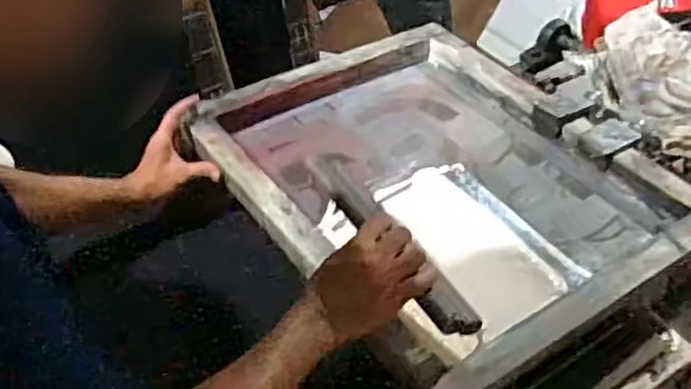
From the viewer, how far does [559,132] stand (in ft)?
3.54

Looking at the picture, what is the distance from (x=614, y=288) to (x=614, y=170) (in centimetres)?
23.7

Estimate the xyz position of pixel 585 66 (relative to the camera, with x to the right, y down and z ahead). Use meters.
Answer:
(0.390, -0.209, 1.206)

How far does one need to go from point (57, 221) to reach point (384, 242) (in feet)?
1.39

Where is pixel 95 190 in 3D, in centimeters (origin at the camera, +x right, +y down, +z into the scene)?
(-31.7, -0.6, 93.9)

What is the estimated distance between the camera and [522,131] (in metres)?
1.11

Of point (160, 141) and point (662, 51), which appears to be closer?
point (160, 141)

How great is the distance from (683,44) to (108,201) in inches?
35.75

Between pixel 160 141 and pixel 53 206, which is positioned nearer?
pixel 53 206

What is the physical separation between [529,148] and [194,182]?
0.48 meters

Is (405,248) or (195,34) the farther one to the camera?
(195,34)

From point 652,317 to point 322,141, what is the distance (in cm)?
49.2

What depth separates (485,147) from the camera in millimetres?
1090

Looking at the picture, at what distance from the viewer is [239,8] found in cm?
219.9

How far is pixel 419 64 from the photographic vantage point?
1214mm

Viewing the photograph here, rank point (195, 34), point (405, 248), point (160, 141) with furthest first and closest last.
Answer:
point (195, 34), point (160, 141), point (405, 248)

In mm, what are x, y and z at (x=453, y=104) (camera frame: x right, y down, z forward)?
(168, -140, 1154)

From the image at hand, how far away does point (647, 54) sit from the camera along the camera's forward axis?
116.0 cm

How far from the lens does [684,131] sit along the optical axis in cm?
106.3

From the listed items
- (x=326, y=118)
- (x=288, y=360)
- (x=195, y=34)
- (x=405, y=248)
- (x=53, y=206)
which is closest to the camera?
(x=288, y=360)

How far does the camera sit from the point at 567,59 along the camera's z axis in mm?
1240

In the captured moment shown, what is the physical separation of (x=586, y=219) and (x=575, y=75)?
0.32m

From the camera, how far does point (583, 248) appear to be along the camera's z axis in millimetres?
923
